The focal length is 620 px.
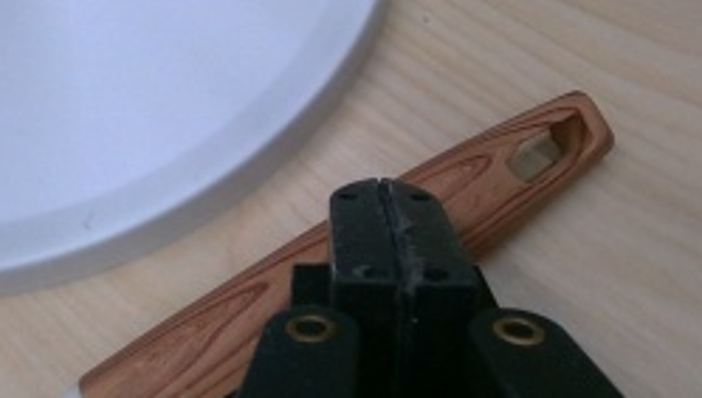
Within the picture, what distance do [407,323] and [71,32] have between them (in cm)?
12.7

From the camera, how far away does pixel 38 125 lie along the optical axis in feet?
0.47

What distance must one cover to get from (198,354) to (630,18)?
13.9cm

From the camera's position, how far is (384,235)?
0.284 feet

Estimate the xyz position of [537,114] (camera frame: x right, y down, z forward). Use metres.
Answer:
(0.042, -0.019, 0.140)

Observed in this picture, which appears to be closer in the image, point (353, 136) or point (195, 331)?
point (195, 331)

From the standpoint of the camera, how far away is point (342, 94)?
0.505ft

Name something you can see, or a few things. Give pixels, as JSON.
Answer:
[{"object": "handle", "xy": [263, 303]}]

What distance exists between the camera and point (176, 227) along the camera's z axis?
0.14 meters

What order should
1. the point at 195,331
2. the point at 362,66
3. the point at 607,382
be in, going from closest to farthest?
the point at 607,382 → the point at 195,331 → the point at 362,66

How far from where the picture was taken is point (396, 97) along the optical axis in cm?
15.5

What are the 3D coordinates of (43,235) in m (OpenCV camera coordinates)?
(-0.067, 0.008, 0.129)

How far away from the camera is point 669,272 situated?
134 mm

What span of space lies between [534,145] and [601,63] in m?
0.04

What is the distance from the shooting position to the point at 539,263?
0.14m

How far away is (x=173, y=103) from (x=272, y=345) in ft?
0.30

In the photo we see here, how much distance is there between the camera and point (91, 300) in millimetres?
134
